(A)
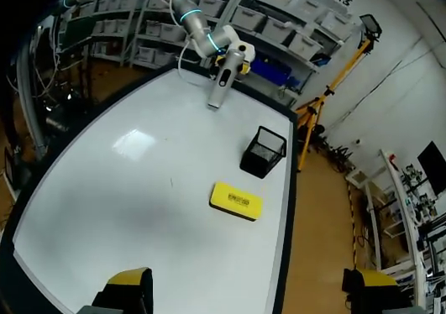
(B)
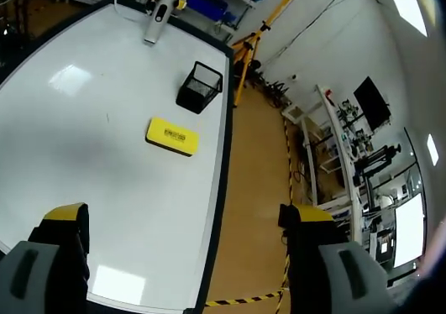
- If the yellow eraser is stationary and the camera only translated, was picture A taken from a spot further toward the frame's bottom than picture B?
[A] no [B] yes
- [A]
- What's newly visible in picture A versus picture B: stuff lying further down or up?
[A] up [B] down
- [A]
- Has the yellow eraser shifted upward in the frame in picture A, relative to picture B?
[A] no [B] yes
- [A]
